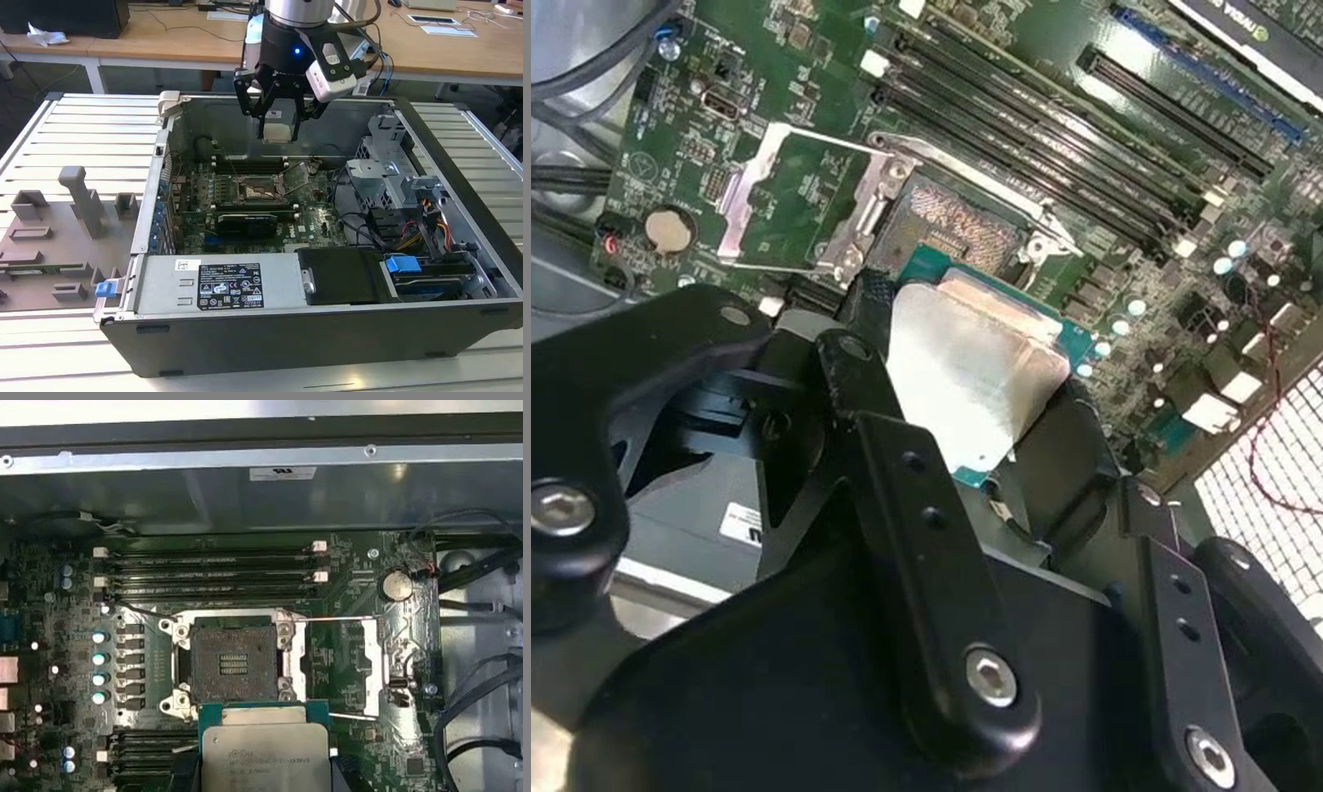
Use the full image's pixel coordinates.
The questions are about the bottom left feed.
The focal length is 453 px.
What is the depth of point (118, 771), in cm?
30.2
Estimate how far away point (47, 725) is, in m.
0.310
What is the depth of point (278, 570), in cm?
31.4
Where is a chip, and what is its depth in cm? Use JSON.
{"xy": [265, 782], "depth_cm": 15.2}
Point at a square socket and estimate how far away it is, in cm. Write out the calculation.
Location: (231, 663)
Edges: (191, 664), (277, 663)
Apparent span = √((277 − 191)² + (664 − 663)²) = 86 px
Physical span ≈ 5.9 cm
Depth = focal length × physical span / apparent span = 453 × 5.9 / 86 = 31.1 cm
